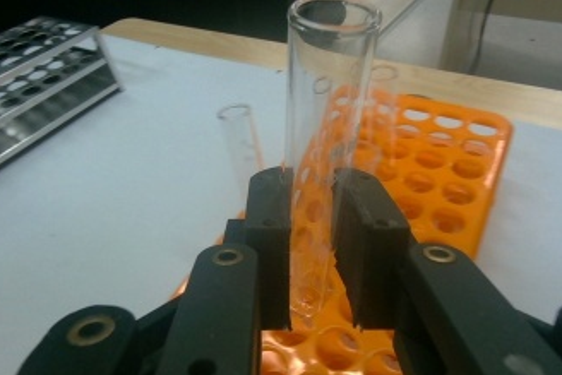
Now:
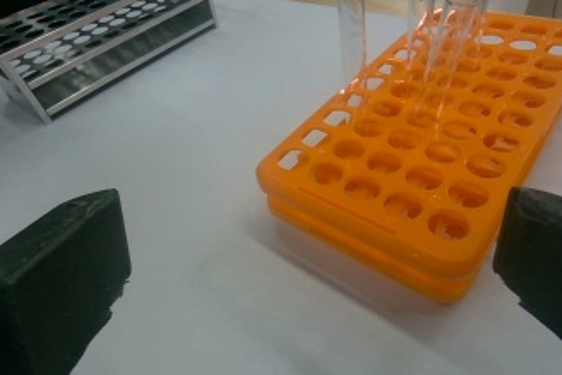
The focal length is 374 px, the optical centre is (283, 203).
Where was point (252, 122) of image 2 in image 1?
[156, 224]
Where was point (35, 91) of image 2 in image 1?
out of view
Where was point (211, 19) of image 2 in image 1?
[115, 84]
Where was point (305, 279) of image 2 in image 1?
out of view
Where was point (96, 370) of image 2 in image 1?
out of view
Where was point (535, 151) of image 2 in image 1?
hidden
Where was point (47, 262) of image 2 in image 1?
on the gripper
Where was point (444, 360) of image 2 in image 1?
out of view
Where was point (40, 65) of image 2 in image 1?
out of view
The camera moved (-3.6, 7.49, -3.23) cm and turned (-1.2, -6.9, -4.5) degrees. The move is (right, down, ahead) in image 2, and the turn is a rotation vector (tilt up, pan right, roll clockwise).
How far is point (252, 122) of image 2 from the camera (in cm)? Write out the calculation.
In image 1: (156, 224)
Lens distortion: small
Corrected for the turn = (156, 224) rotated by (1.2, 6.9, 4.5) degrees = (204, 208)
Shift in y = 208 − 122 = 86 px
Pixels from centre = 208 − 203 = 5 px
Depth = (focal length × move down − pixels from centre × move ahead) / shift = (374 × 7.49 − 5 × (-3.23)) / 86 = (2801.26 − (-16.15)) / 86 = 2817.41 / 86 = 32.8 cm
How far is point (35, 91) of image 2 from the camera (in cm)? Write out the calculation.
In image 1: out of view, so can't triangulate
Estimated depth ≈ 36.0 cm
